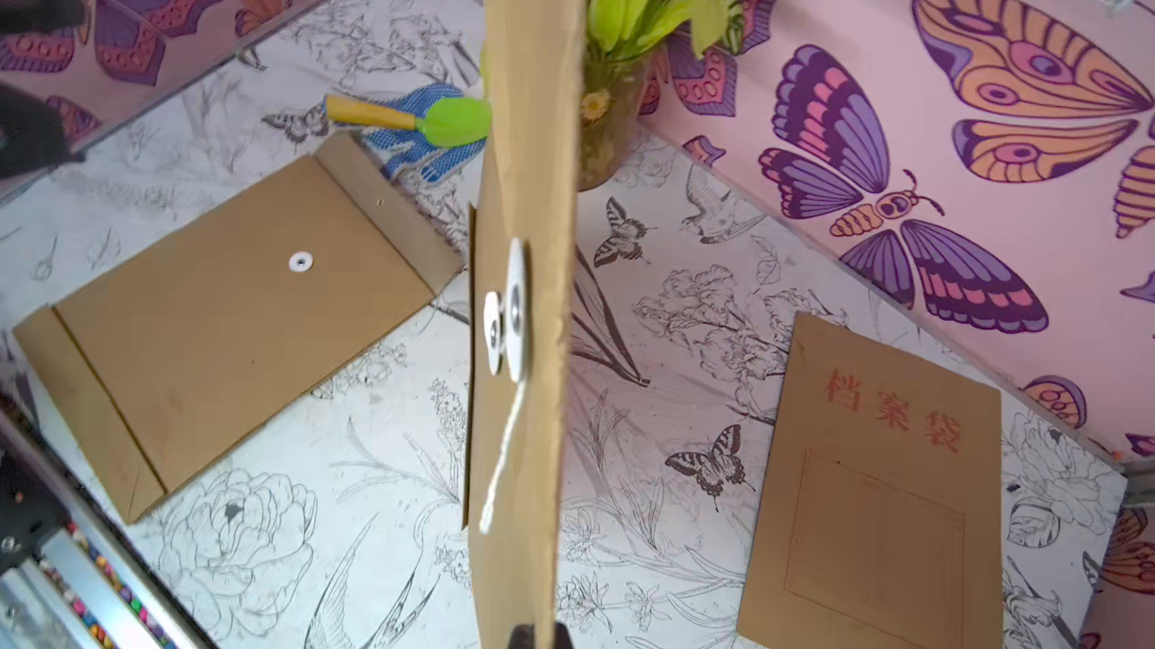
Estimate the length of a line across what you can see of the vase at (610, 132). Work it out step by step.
Real size: about 12.7 cm
Edges: (607, 180), (617, 60)
Size in pixels = sqrt((617 - 607)^2 + (180 - 60)^2) = 120 px
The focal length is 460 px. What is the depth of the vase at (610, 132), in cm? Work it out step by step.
Distance from the camera = focal length * real size / size in pixels = 460 * 12.7 / 120 = 48.7 cm
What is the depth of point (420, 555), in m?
0.427
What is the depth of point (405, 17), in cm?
64.6
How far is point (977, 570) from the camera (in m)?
0.452
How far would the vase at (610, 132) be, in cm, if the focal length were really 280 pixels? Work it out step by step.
Distance from the camera = focal length * real size / size in pixels = 280 * 12.7 / 120 = 29.6 cm
